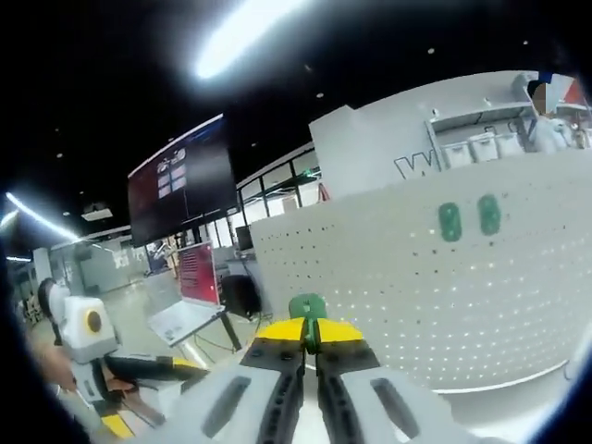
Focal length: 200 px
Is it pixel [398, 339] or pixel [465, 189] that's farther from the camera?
The more distant is pixel [398, 339].
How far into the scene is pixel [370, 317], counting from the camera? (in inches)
It's 10.5 inches away.
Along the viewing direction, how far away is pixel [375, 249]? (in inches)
Pixel [375, 249] sits about 9.7 inches away.
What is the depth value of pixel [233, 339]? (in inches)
The depth is 29.7 inches.
